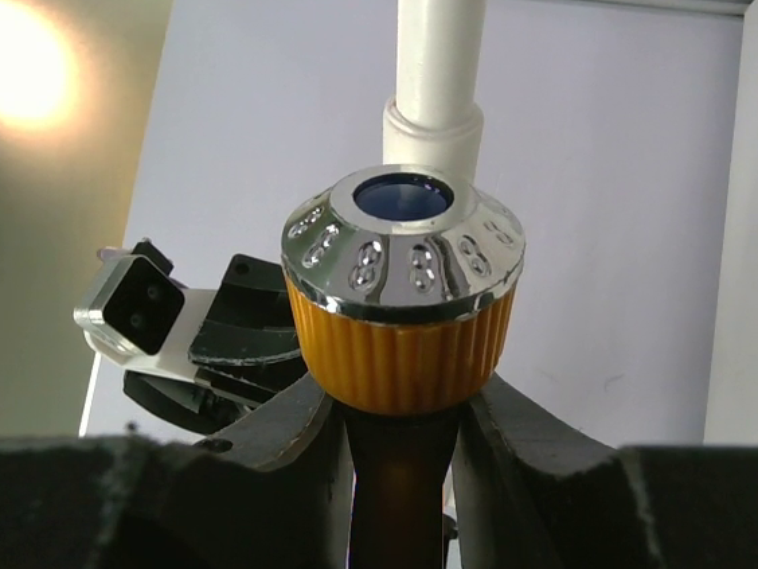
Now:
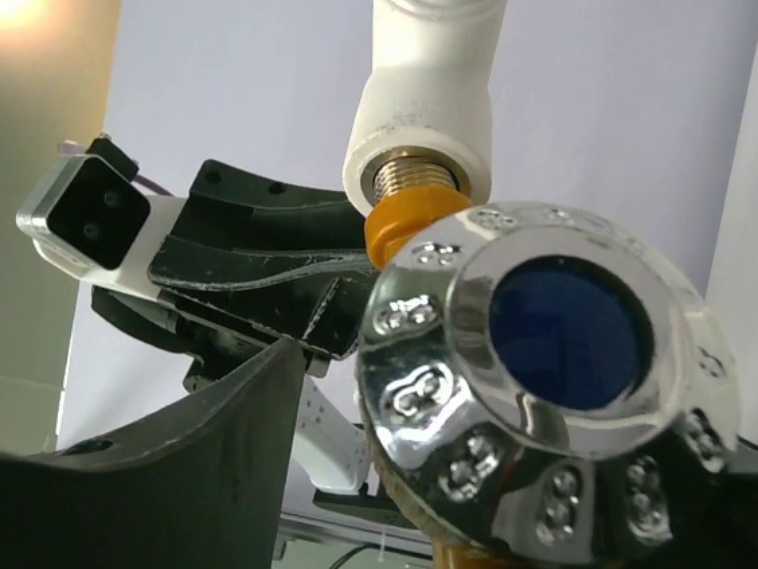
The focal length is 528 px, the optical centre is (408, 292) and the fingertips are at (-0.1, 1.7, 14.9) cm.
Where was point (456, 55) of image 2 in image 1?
[446, 164]
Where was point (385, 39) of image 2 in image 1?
[391, 154]
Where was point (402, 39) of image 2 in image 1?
[404, 154]
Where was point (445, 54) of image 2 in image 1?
[437, 163]
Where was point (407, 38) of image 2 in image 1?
[408, 153]
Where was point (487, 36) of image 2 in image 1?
[469, 149]
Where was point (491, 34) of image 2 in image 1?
[472, 147]
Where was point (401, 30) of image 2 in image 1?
[403, 147]
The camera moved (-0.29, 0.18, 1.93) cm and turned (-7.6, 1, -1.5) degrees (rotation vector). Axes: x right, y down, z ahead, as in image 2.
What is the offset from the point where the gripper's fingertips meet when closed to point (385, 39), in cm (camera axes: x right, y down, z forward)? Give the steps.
Same point in image 1: (391, 154)
Lens distortion: small
Corrected for the turn = (391, 154) rotated by (7.6, -1, 1.5) degrees = (386, 75)
Parallax in y = 75 − 39 = 36 px
Pixels from centre = 75 − 292 = -217 px
Depth = (focal length × move down − pixels from centre × move ahead) ÷ parallax = (528 × 0.18 − (-217) × 1.93) ÷ 36 = (95.04 − (-418.81)) ÷ 36 = 513.85 ÷ 36 = 14.3 cm
Right of the camera = (x − centre x) × depth ÷ focal length = (385 − 408) × 14.3 ÷ 528 = -0.6 cm
Down from the camera = (y − centre y) × depth ÷ focal length = (39 − 292) × 14.3 ÷ 528 = -6.9 cm
From the fingertips = (right, down, depth) − fingertips = (-0.6, -6.9, 14.3) − (-0.1, 1.7, 14.9) = (-0.5, -8.6, -0.6) cm
Between the fingers? no
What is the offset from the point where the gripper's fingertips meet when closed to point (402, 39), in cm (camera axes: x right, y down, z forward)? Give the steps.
Same point in image 1: (404, 154)
Lens distortion: small
Corrected for the turn = (404, 154) rotated by (7.6, -1, 1.5) degrees = (399, 76)
Parallax in y = 76 − 39 = 37 px
Pixels from centre = 76 − 292 = -216 px
Depth = (focal length × move down − pixels from centre × move ahead) ÷ parallax = (528 × 0.18 − (-216) × 1.93) ÷ 37 = (95.04 − (-416.88)) ÷ 37 = 511.92 ÷ 37 = 13.8 cm
Right of the camera = (x − centre x) × depth ÷ focal length = (402 − 408) × 13.8 ÷ 528 = -0.2 cm
Down from the camera = (y − centre y) × depth ÷ focal length = (39 − 292) × 13.8 ÷ 528 = -6.6 cm
From the fingertips = (right, down, depth) − fingertips = (-0.2, -6.6, 13.8) − (-0.1, 1.7, 14.9) = (-0.1, -8.3, -1.1) cm
Between the fingers? no
